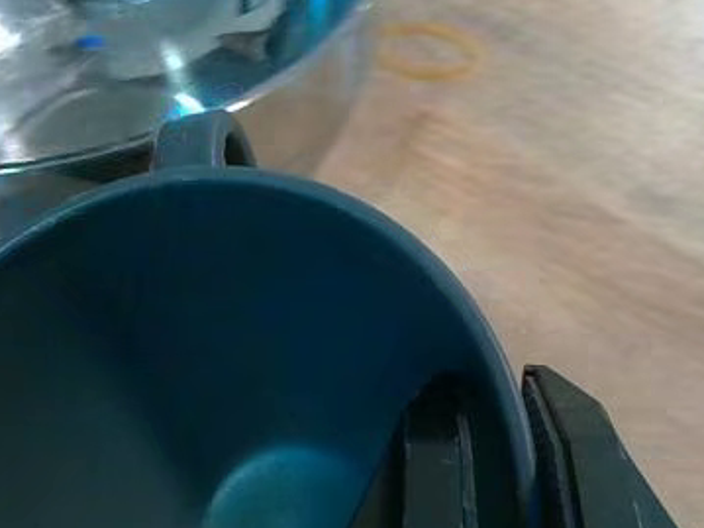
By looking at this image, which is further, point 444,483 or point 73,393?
point 73,393

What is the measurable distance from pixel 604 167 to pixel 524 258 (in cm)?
5.5

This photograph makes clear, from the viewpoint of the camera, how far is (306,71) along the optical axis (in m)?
0.186

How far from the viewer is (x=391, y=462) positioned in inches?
3.08

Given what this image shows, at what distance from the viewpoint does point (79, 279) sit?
11.5 centimetres

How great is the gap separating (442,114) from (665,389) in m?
0.135

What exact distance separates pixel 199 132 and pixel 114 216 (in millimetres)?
23

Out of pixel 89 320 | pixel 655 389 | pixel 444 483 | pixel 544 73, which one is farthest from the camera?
pixel 544 73

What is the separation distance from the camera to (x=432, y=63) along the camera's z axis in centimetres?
32.1

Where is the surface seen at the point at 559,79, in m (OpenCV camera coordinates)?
(0.082, -0.073, 0.314)

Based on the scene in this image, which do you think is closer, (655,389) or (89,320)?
(89,320)

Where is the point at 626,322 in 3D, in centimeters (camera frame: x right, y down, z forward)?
(8.0, 1.7, 22.8)

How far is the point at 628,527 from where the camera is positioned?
7.1 centimetres

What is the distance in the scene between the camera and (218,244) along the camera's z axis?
0.112 meters

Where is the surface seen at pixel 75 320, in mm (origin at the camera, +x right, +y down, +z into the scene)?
(-40, 8, 118)

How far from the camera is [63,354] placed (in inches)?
4.71

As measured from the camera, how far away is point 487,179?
27.2 cm

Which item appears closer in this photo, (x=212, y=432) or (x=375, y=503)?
(x=375, y=503)

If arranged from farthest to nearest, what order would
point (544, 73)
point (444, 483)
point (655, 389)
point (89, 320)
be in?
point (544, 73), point (655, 389), point (89, 320), point (444, 483)

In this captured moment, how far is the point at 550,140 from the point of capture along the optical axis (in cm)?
28.8

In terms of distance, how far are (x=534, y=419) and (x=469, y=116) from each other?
225mm

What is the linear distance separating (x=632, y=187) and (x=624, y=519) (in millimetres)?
215

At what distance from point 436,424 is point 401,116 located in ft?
0.746
